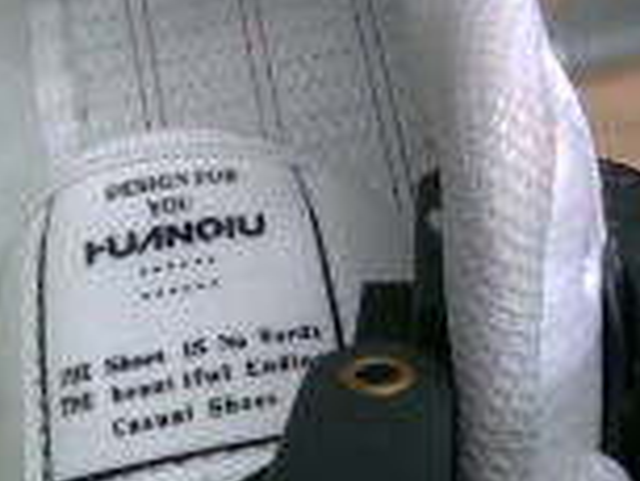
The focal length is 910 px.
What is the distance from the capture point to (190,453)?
110 mm

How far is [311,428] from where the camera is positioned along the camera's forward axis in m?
0.07

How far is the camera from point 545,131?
8.1cm

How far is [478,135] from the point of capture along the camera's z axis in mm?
81

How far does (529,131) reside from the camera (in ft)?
0.26

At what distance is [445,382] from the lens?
0.07m

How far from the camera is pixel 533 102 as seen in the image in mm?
82

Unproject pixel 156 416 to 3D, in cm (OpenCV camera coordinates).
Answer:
(-1.9, 2.1, 11.3)

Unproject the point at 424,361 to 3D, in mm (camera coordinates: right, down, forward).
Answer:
(9, 10, 77)

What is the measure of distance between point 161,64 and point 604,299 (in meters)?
0.10

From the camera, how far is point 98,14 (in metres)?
0.17

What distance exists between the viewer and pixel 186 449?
110mm

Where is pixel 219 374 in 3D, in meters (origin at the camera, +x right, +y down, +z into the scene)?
(-0.012, 0.017, 0.117)
